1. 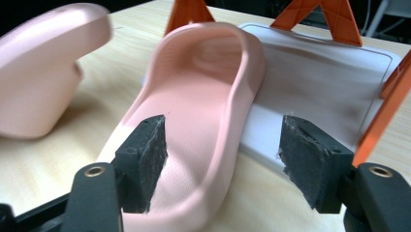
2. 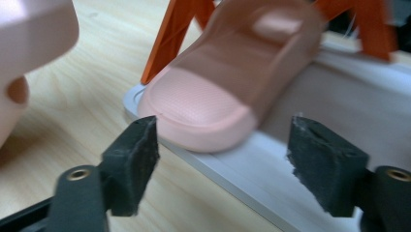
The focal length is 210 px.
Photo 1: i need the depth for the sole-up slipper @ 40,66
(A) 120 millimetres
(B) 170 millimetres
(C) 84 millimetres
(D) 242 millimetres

B

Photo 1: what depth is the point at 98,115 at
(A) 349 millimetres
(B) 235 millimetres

B

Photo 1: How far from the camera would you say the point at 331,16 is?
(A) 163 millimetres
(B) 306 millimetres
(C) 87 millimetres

B

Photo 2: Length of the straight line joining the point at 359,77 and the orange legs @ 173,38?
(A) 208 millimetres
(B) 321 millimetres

A

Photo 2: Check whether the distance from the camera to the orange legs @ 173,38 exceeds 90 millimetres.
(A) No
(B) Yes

B

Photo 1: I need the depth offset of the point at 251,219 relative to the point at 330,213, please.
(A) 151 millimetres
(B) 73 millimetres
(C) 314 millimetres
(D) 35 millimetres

B

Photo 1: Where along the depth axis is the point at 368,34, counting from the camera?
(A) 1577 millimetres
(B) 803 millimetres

A

